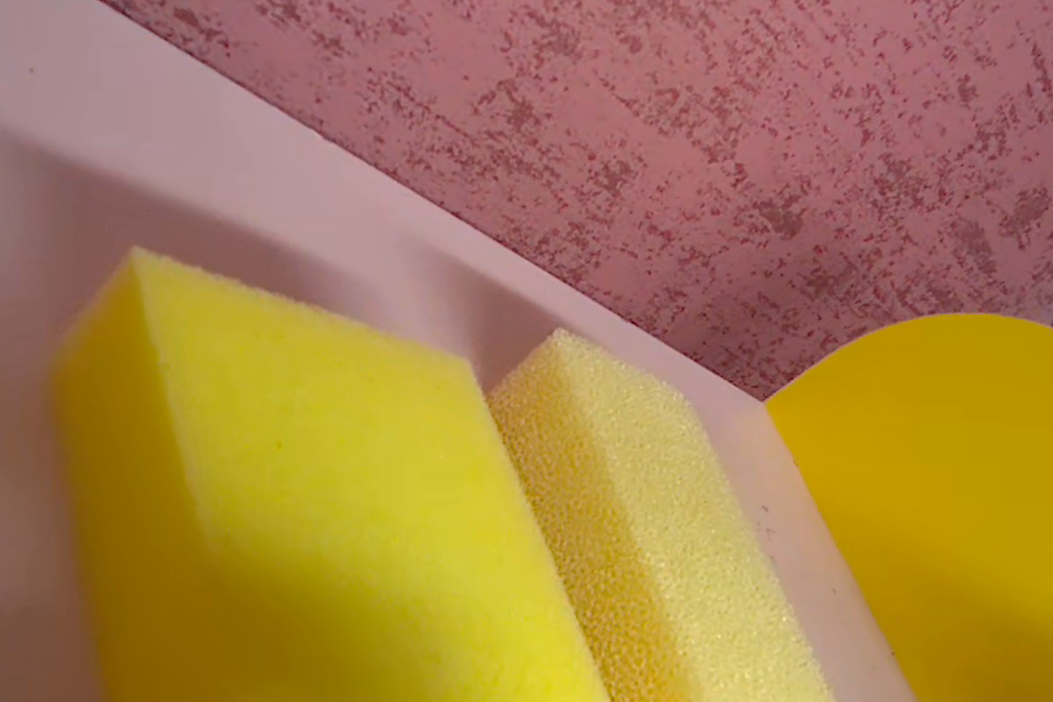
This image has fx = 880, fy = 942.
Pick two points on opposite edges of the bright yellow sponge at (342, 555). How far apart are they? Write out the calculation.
Real size ≈ 7.3 cm
Edge pixels: (95, 652), (521, 486)
Size in pixels = √((521 − 95)² + (652 − 486)²) = 457 px
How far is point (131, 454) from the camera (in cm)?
11.3
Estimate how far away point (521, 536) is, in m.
0.154
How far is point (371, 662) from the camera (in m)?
0.113
